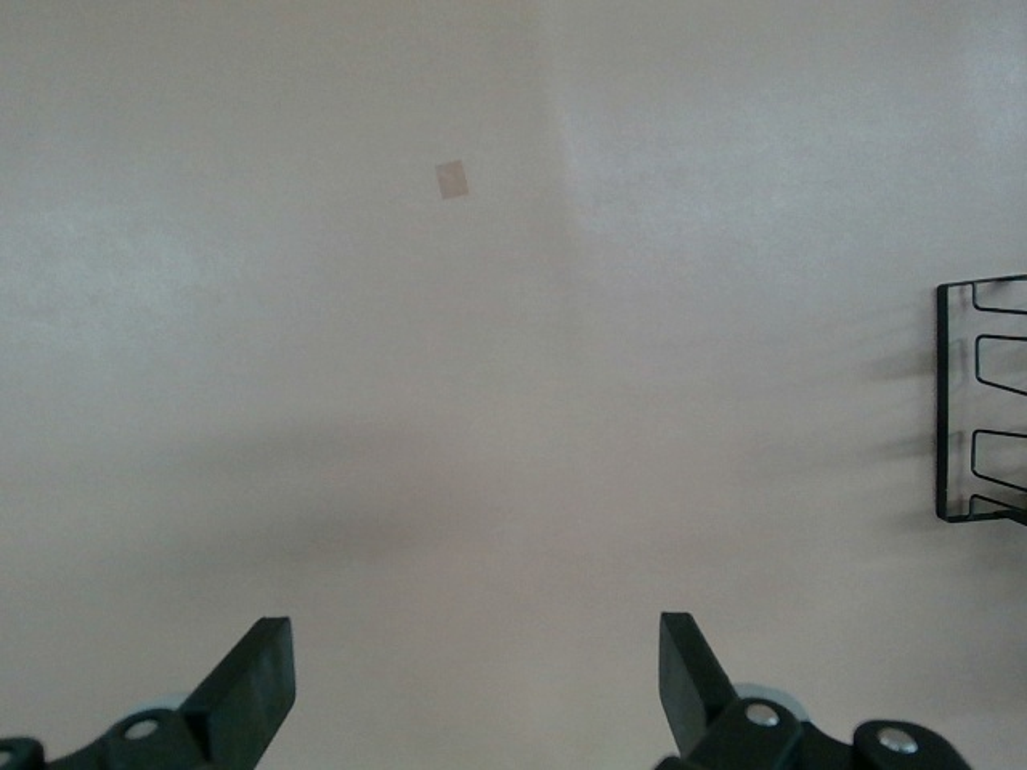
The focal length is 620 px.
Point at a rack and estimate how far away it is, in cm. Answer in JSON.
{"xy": [982, 401], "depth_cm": 57.7}
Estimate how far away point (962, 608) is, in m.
0.61
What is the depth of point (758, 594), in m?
0.60
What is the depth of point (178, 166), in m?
0.54
